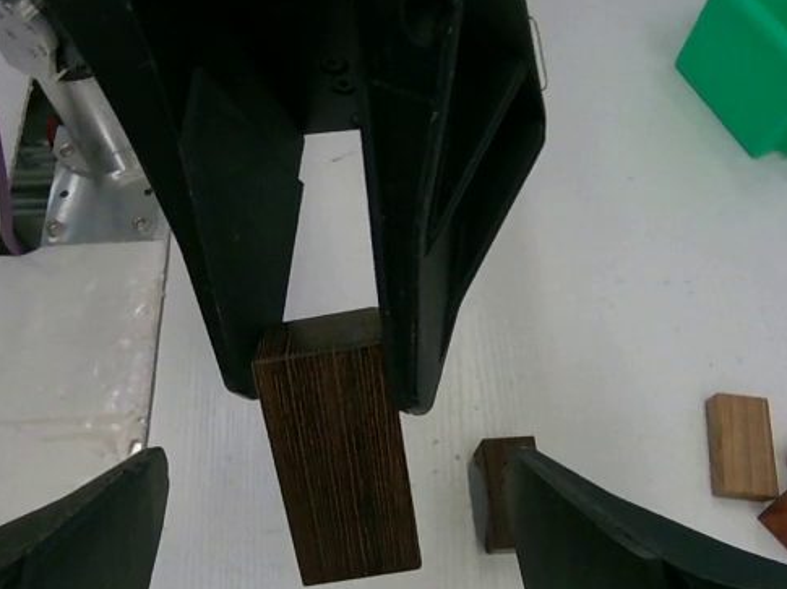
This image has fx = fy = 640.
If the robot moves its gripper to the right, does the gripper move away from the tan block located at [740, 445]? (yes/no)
no
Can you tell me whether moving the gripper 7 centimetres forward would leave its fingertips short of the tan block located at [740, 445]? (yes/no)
yes
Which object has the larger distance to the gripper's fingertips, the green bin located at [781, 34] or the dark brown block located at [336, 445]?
the green bin
